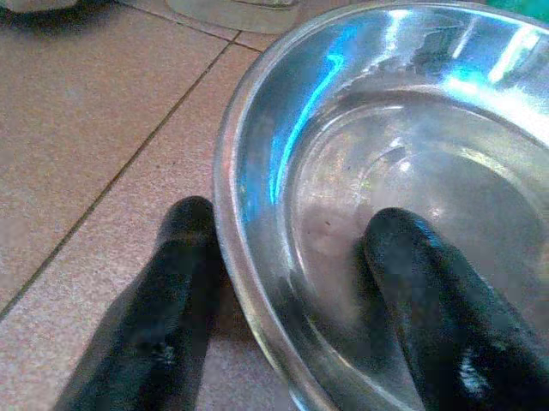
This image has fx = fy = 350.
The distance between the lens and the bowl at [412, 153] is 137 millimetres.
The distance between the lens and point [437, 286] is 67 millimetres.
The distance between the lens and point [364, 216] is 117 millimetres.
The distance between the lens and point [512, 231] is 126 millimetres.
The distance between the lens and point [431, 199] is 127 millimetres.
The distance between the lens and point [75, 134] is 128 millimetres.
